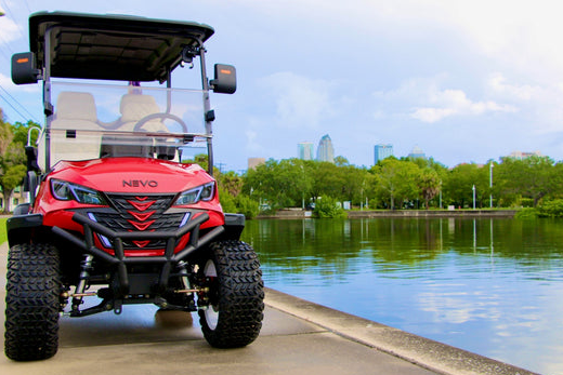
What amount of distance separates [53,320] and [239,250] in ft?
5.46

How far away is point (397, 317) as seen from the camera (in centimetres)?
1165

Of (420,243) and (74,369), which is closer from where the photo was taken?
(74,369)

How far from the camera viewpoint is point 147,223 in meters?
5.54

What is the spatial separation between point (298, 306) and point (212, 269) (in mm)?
3019

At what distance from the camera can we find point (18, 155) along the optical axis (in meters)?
76.6

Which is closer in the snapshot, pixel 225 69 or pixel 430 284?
pixel 225 69

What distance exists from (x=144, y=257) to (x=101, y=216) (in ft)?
1.59

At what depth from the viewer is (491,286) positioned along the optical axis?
15359 mm

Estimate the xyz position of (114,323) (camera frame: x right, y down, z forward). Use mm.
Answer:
(-1937, 1580, 7773)

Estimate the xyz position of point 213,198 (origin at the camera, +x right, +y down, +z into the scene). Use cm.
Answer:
(-60, 10, 598)

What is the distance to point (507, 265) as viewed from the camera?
66.2ft

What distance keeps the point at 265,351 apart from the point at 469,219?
72367 millimetres

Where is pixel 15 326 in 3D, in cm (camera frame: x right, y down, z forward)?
(-211, 111, 535)

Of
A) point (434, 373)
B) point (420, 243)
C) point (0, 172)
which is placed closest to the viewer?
point (434, 373)

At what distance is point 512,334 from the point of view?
10.4 m

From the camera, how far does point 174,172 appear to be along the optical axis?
586cm

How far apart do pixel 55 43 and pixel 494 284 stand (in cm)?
1207

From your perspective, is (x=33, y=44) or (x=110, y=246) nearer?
(x=110, y=246)

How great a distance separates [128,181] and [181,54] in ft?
7.26

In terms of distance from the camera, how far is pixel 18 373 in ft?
17.2

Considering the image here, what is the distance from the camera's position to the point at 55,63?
7.64 m

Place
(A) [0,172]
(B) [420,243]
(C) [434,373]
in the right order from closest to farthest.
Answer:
(C) [434,373]
(B) [420,243]
(A) [0,172]
